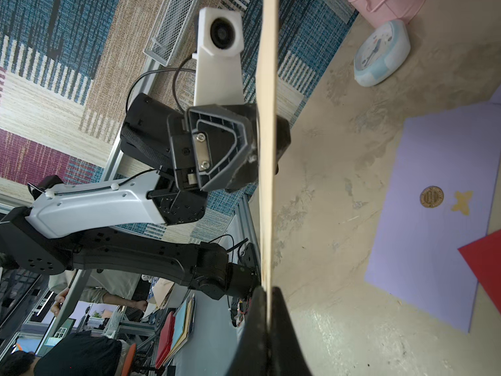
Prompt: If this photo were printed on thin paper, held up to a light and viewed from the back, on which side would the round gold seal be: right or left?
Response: Left

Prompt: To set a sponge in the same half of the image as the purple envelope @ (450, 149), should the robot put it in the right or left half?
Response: Right

